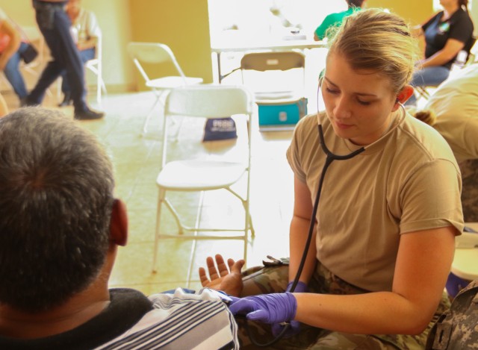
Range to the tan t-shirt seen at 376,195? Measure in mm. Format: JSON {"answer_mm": 1833}
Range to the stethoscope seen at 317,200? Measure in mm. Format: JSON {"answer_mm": 1930}
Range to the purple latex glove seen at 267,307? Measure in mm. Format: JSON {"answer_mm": 1774}
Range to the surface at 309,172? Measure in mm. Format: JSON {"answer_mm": 1969}
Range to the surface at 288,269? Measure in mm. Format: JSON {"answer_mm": 2030}
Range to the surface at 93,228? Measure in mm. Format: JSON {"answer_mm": 1424}
